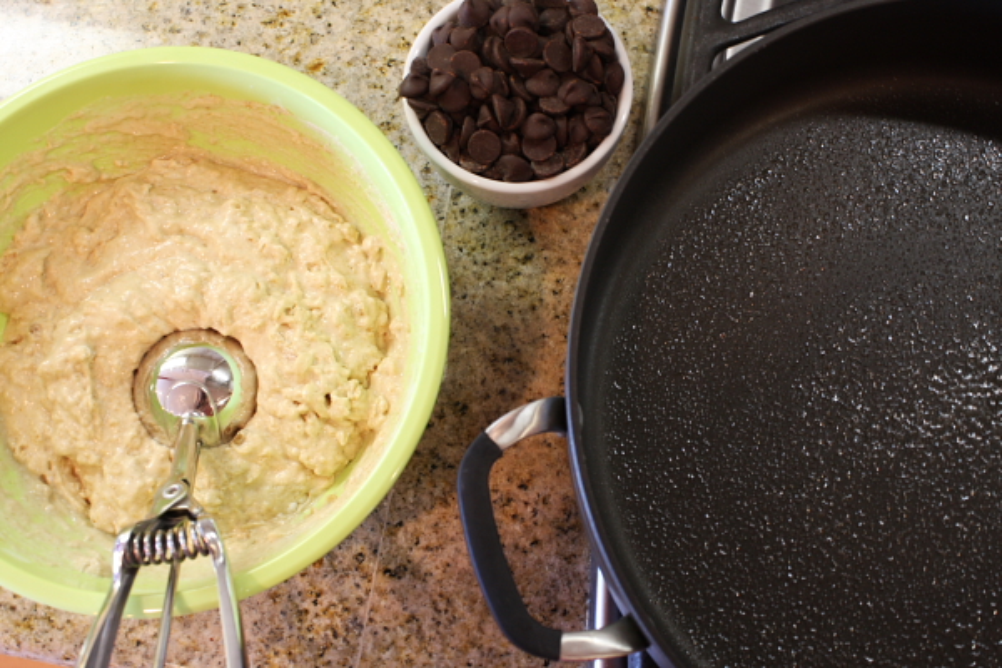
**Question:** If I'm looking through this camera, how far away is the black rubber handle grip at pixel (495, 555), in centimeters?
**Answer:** 43.2

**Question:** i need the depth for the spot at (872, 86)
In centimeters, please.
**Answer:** 51.1

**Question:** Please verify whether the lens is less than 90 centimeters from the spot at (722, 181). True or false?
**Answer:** true

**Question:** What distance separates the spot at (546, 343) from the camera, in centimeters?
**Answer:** 56.7

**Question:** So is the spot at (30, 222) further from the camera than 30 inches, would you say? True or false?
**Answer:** false

